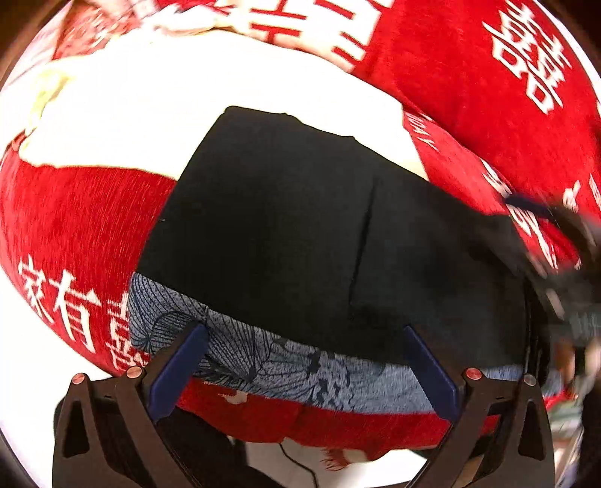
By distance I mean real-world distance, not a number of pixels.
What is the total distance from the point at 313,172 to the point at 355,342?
102mm

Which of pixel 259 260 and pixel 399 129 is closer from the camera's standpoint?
pixel 259 260

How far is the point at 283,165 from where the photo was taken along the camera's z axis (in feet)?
0.438

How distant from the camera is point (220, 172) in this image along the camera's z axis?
0.122 meters

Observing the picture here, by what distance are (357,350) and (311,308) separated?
0.035 metres

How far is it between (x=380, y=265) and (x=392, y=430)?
0.131 metres

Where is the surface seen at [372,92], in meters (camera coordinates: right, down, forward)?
(0.112, -0.265, 0.299)

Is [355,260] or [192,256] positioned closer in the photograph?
[192,256]

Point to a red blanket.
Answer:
(75, 218)

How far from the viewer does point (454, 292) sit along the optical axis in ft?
0.468

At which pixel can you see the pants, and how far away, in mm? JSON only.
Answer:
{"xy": [301, 233], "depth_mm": 122}

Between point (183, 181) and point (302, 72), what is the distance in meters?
0.264

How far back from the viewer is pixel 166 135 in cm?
13.7

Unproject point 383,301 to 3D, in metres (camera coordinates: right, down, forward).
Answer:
(0.045, 0.026, 0.124)

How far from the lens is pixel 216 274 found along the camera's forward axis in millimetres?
104

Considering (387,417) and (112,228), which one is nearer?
(112,228)

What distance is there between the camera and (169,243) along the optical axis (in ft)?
0.335

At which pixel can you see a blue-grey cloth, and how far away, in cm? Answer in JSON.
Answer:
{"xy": [263, 357], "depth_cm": 10.7}

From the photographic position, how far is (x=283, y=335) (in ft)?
0.350

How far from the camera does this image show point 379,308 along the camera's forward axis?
123 millimetres
